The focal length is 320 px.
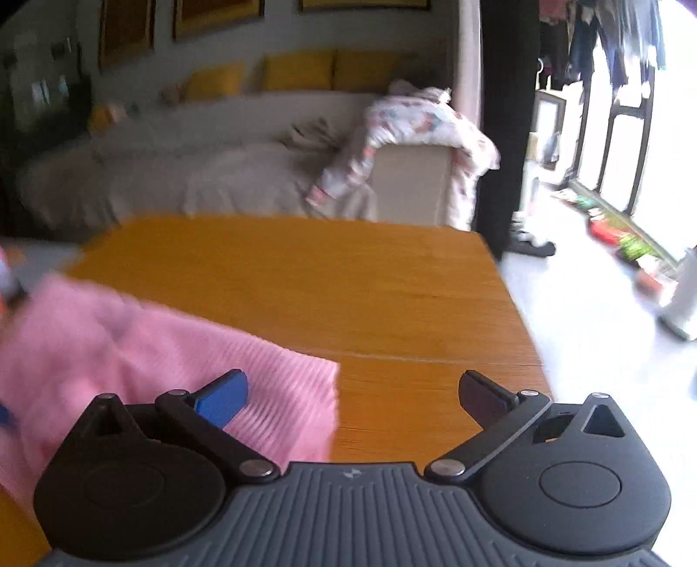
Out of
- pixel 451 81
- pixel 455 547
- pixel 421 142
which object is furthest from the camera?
pixel 451 81

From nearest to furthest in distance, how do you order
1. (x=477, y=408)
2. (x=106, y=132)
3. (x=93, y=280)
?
(x=477, y=408) → (x=93, y=280) → (x=106, y=132)

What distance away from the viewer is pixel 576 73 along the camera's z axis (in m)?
1.559

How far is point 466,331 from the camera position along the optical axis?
266mm

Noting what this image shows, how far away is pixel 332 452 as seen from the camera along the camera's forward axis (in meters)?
0.174

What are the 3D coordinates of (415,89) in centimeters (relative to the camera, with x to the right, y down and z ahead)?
(26.5, -87.4, 115.8)

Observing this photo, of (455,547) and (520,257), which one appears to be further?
(520,257)

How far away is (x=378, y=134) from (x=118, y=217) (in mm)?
1178

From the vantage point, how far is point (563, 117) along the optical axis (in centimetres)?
278.4

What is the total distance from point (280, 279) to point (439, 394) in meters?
0.193

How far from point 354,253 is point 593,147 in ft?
12.226

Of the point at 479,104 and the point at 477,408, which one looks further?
the point at 479,104

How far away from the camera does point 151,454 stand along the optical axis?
54mm

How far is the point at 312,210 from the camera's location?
95.0 centimetres

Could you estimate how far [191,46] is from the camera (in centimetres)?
143.2

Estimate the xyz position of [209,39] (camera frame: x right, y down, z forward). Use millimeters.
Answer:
(-880, -1591, 1399)

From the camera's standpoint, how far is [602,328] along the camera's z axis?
1.128 metres

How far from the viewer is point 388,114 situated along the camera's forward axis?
763 millimetres

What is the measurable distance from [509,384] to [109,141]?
2.612 metres

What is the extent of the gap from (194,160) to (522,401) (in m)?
1.505

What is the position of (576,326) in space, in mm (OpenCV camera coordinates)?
(932, 121, 1131)

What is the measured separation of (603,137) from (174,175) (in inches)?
144.15
